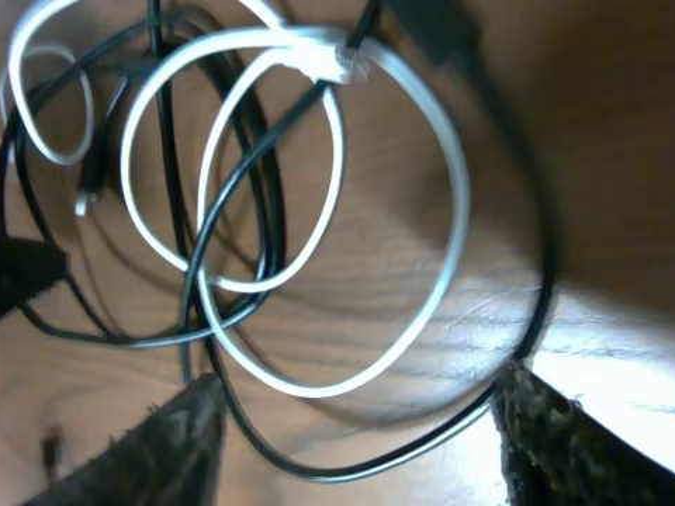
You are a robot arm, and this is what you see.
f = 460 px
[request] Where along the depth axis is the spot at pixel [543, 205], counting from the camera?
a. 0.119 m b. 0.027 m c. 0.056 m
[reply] a. 0.119 m
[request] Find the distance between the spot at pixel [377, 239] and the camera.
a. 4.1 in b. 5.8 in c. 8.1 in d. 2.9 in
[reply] b. 5.8 in
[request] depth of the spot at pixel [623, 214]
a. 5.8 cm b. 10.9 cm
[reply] b. 10.9 cm
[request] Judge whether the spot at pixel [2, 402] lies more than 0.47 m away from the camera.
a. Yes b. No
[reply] b. No
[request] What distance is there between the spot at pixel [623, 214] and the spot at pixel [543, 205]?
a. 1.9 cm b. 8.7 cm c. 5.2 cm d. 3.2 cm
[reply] a. 1.9 cm
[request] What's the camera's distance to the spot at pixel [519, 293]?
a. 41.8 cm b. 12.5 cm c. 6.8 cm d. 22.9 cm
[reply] b. 12.5 cm
